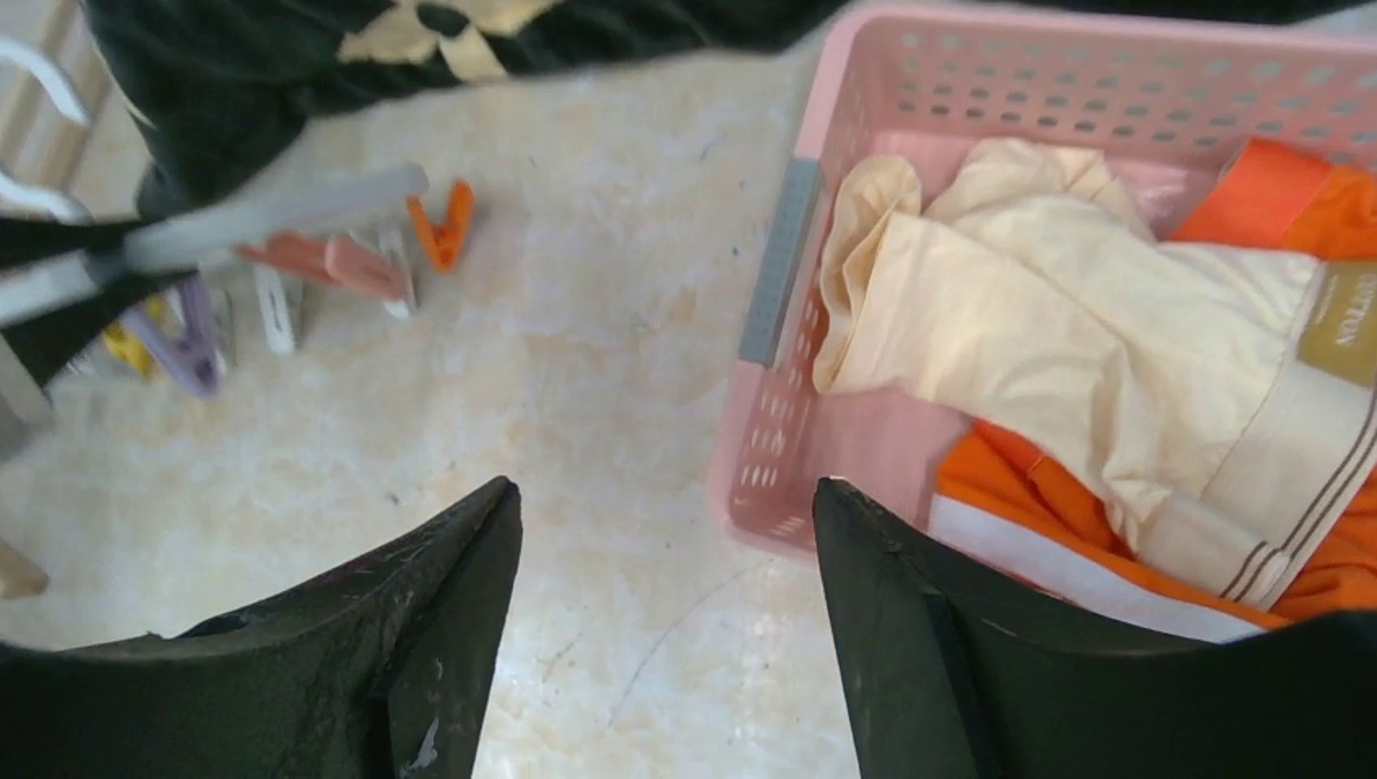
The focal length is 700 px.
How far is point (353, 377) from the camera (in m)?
0.410
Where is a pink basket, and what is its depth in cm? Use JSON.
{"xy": [939, 77], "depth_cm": 28.7}
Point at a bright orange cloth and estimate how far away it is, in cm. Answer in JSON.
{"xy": [1293, 203], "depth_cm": 25.9}
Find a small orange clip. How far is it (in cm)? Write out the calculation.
Pixel: (442, 236)
Edge pixels: (417, 238), (469, 221)
Apparent size = √((469 − 417)² + (238 − 221)²) = 55 px
Real size ≈ 3.1 cm
Distance = focal length × real size / apparent size = 700 × 3.1 / 55 = 39.5 cm
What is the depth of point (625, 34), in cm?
35.7
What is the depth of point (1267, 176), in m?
0.260
